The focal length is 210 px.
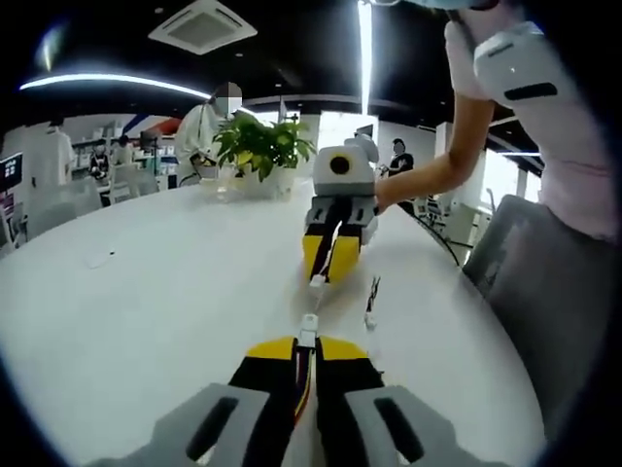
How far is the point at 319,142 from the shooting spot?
473.8 centimetres

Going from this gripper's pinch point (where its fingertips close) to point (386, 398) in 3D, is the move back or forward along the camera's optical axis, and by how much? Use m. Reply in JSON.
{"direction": "back", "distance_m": 0.077}

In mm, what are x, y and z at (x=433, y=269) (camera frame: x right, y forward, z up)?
(204, 291, -47)

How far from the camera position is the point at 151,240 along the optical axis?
0.303 m

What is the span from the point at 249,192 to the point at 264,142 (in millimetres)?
179

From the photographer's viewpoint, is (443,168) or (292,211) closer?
(443,168)

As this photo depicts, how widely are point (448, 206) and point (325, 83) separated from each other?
11.165 ft

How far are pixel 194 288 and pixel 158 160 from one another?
425.2 cm

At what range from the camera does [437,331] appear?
0.163 meters

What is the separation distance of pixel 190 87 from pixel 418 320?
5.150m

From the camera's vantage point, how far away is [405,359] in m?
0.135

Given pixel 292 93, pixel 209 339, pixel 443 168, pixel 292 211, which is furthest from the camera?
pixel 292 93

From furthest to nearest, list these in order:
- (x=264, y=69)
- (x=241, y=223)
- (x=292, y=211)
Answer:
(x=264, y=69) > (x=292, y=211) > (x=241, y=223)

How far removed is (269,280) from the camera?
0.781ft

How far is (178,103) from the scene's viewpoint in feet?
11.488

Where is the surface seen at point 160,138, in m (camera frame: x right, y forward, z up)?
(-3.034, 2.948, 2.083)

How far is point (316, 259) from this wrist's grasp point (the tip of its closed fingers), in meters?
0.072

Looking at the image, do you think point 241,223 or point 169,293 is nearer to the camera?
point 169,293

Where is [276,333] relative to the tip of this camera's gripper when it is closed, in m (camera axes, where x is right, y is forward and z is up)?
(-0.026, 0.037, -0.028)

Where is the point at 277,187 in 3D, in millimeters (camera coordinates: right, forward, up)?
(-113, 686, 186)

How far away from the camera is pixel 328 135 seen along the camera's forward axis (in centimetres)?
464.2

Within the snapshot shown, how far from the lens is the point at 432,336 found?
6.20 inches

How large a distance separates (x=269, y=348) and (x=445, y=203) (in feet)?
11.526

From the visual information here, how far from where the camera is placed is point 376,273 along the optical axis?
0.273 meters

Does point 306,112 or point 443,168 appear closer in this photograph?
point 443,168

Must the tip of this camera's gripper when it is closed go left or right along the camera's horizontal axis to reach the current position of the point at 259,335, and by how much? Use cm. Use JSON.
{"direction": "left", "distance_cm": 4.0}

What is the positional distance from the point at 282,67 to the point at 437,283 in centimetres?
425.1
